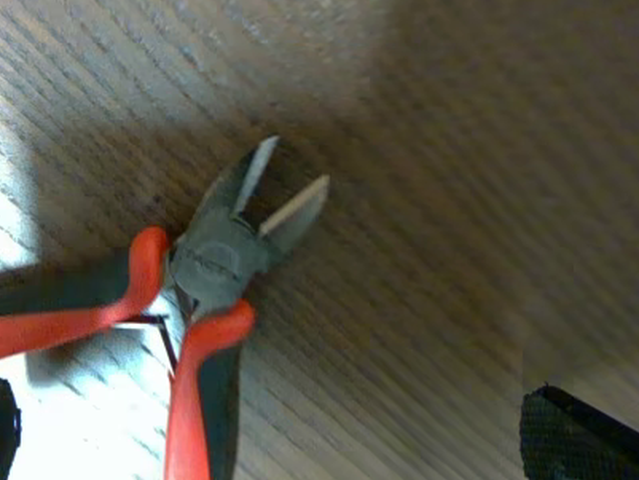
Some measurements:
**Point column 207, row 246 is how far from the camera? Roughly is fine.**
8 cm

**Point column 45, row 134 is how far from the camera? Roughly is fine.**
8 cm

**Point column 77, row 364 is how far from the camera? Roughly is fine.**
10 cm

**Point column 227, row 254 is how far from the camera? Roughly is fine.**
9 cm

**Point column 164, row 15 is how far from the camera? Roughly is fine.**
8 cm

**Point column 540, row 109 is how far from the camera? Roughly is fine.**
9 cm

